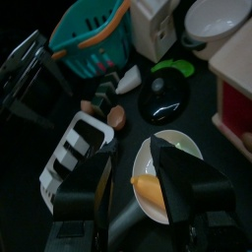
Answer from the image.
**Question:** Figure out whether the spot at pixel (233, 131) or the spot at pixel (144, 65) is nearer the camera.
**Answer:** The spot at pixel (233, 131)

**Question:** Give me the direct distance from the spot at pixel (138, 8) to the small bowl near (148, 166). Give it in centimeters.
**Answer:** 26.7 cm

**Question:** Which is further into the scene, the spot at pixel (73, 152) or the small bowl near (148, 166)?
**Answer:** The spot at pixel (73, 152)

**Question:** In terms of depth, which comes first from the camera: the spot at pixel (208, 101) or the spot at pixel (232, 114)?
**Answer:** The spot at pixel (232, 114)

